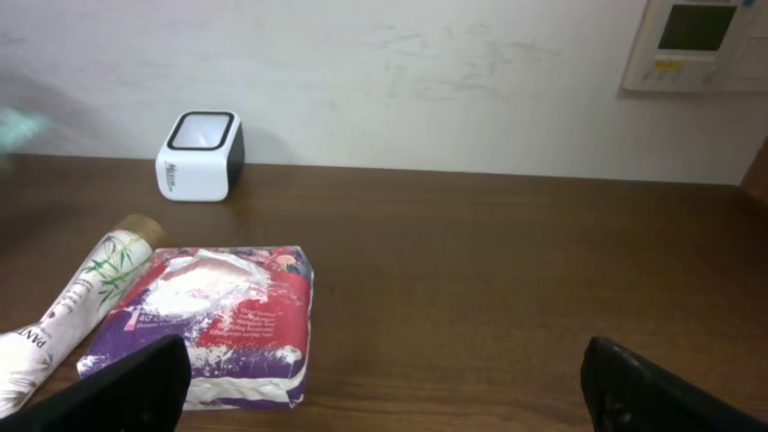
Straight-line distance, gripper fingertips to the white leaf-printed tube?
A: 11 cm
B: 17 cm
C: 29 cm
C
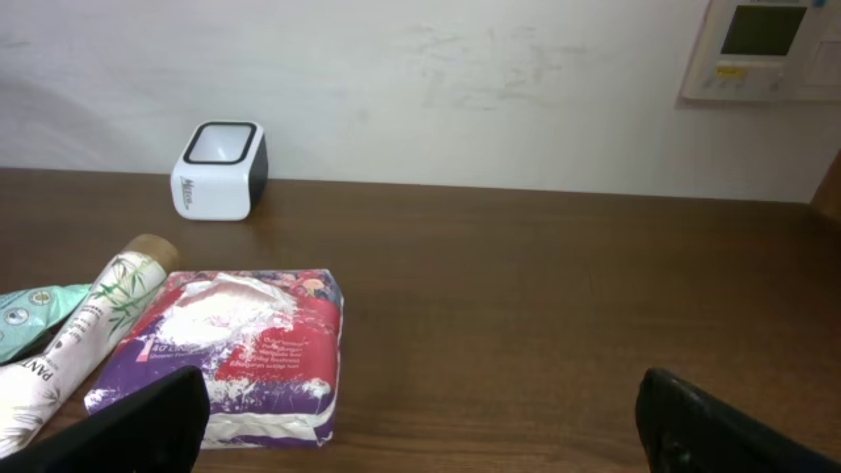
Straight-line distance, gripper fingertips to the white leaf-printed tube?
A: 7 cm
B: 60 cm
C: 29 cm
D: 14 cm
C
